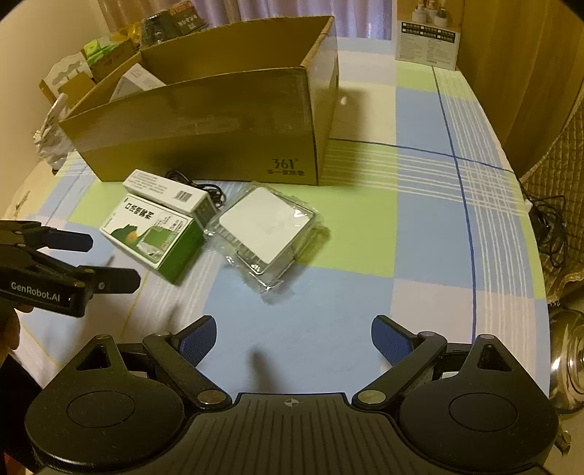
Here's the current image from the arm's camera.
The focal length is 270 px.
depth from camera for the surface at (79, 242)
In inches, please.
Roughly 8.9 in from the viewpoint.
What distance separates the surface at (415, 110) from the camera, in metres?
The depth is 0.358 m.
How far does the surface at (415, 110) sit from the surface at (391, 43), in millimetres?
Estimated: 363 mm.
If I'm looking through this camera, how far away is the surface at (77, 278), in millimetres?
Around 148 mm.
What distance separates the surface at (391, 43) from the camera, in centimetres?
Close to 52.4 cm.
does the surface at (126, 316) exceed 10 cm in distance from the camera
Yes.
